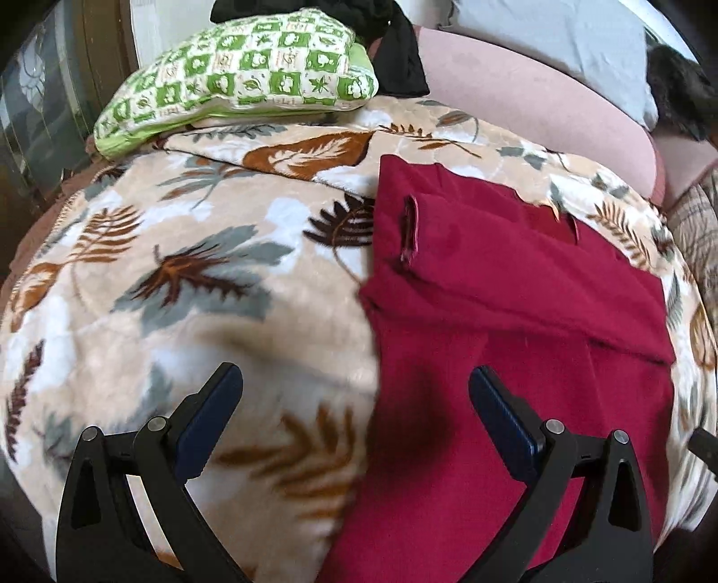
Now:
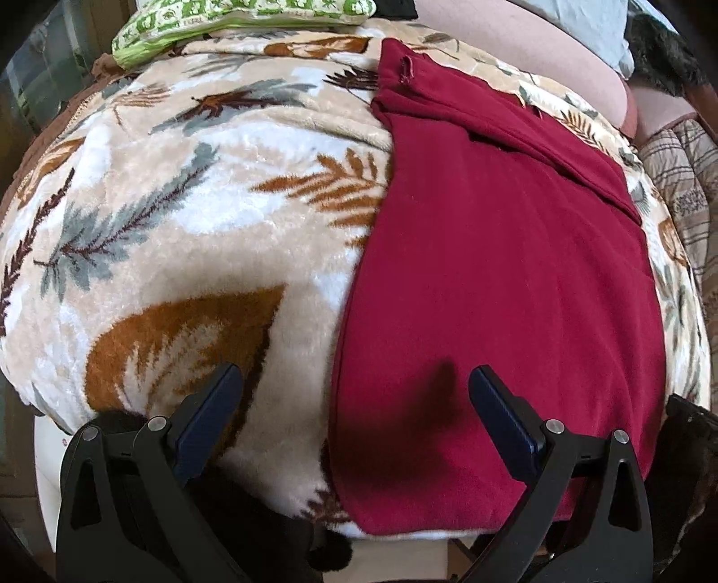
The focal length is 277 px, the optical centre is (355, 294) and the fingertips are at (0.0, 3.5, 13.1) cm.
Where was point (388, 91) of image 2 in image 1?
[384, 268]
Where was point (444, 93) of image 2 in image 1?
[459, 264]
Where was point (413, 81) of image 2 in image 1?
[417, 260]
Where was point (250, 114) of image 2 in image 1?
[202, 324]
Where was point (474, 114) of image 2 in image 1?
[497, 306]
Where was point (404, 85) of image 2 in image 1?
[405, 266]
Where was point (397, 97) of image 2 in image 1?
[393, 286]
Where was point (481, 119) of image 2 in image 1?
[506, 313]
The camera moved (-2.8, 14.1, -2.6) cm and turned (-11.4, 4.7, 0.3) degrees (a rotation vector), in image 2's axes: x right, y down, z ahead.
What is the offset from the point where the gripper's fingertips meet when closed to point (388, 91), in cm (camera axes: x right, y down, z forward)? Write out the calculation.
Same point in image 1: (384, 268)
Lens distortion: too large to triangulate
Estimated depth ≈ 21.3 cm
Right of the camera ≈ 3.2 cm
Down from the camera ≈ -19.6 cm
From the fingertips = (right, down, depth) - fingertips = (3.2, -19.6, 21.3) - (0.0, 3.5, 13.1) = (3.2, -23.1, 8.2) cm
Would the fingertips close on that exact spot? no
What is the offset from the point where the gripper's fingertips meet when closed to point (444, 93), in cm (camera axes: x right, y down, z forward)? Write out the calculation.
Same point in image 1: (459, 264)
Lens distortion: too large to triangulate
Estimated depth ≈ 20.6 cm
Right of the camera ≈ 8.6 cm
Down from the camera ≈ -19.5 cm
From the fingertips = (right, down, depth) - fingertips = (8.6, -19.5, 20.6) - (0.0, 3.5, 13.1) = (8.6, -23.0, 7.5) cm
Would the fingertips close on that exact spot? no
